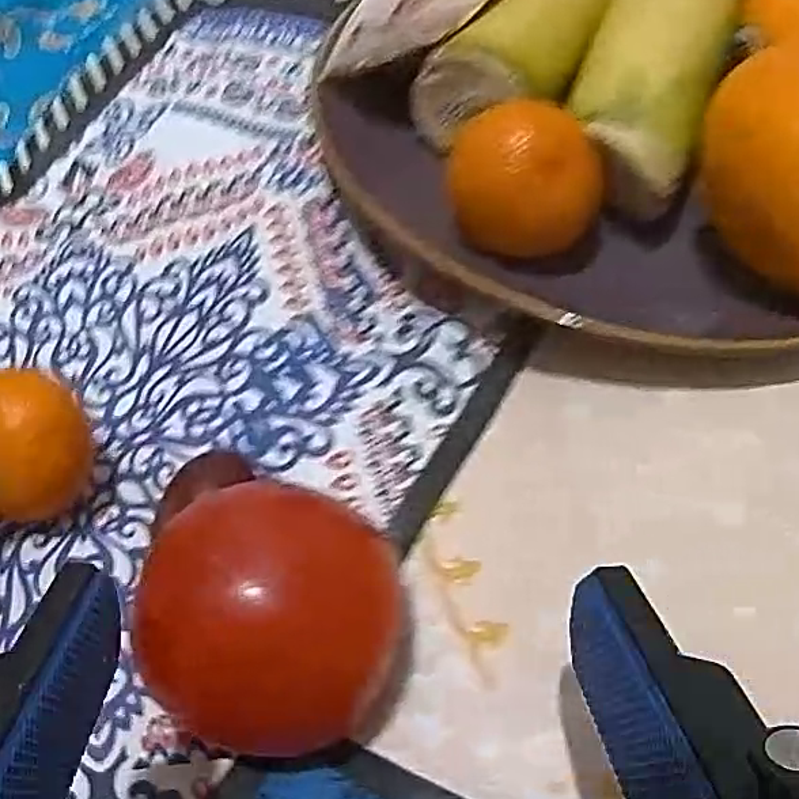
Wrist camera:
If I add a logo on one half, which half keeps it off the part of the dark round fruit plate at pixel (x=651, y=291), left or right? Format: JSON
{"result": "left"}
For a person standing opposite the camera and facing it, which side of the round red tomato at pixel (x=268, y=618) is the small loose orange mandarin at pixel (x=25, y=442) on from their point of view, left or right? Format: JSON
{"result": "right"}
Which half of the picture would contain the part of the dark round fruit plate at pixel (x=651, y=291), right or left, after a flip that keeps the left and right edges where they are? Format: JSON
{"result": "right"}
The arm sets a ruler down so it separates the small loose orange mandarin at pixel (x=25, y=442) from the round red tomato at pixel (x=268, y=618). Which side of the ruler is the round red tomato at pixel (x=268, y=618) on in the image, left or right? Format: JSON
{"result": "right"}
